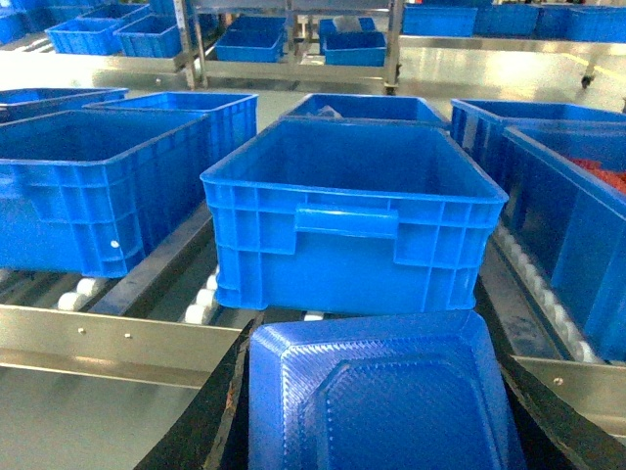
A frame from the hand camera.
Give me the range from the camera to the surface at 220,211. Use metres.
0.425m

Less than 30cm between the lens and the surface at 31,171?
No

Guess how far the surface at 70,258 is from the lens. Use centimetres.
52.9cm

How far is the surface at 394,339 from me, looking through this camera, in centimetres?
6.7cm

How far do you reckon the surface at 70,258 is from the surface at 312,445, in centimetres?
57.6cm

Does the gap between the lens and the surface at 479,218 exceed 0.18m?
Yes

